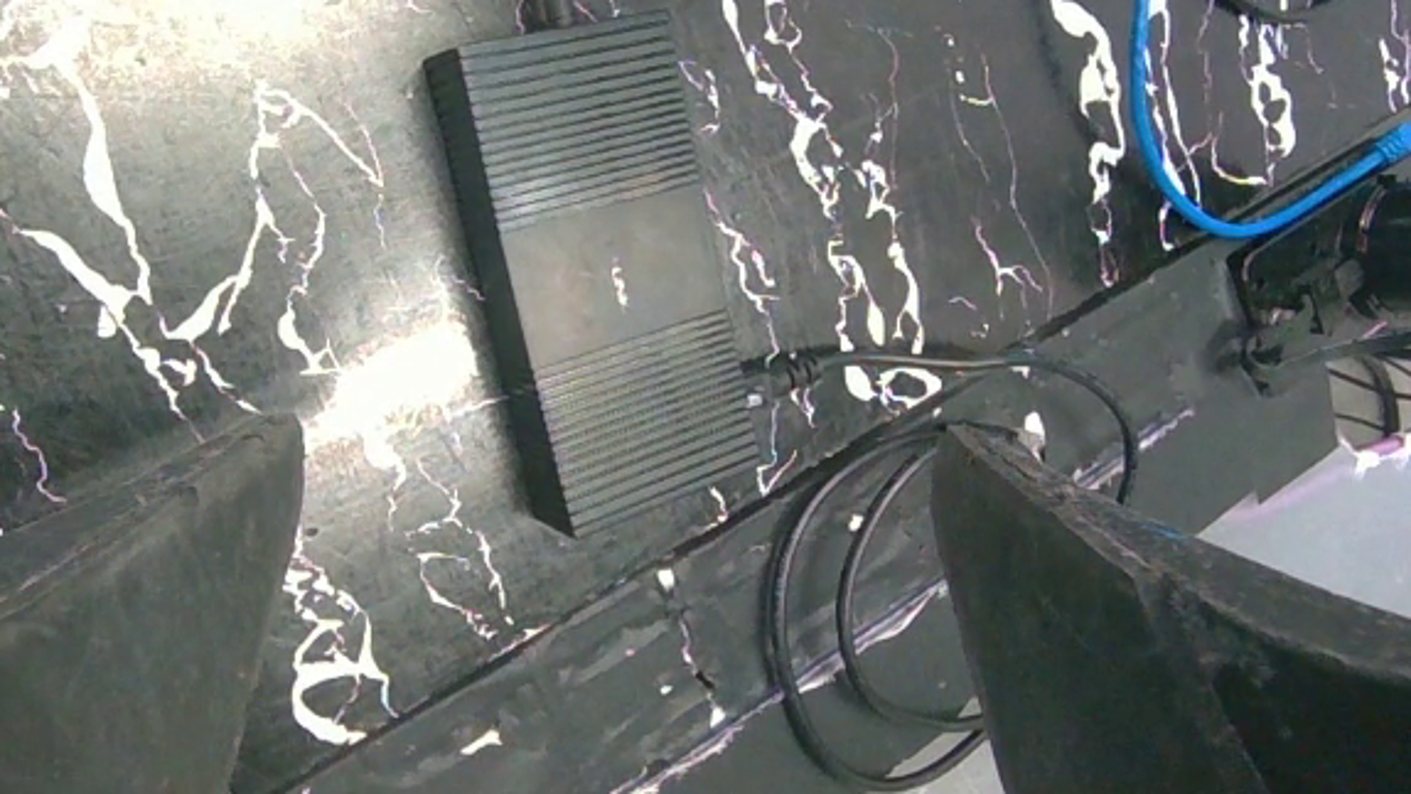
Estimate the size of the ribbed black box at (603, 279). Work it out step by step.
Physical size ≈ 13.7 cm
Opposite edges: (544, 34), (657, 504)
Size in the image = √((657 - 544)² + (504 - 34)²) = 483 px
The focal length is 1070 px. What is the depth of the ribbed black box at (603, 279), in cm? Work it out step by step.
Depth = focal length · physical size / size in the image = 1070 · 13.7 / 483 = 30.3 cm
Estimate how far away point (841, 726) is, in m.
0.381
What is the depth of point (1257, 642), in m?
0.074
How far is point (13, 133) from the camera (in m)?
0.255
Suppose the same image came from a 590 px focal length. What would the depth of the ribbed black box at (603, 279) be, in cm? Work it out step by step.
Depth = focal length · physical size / size in the image = 590 · 13.7 / 483 = 16.7 cm
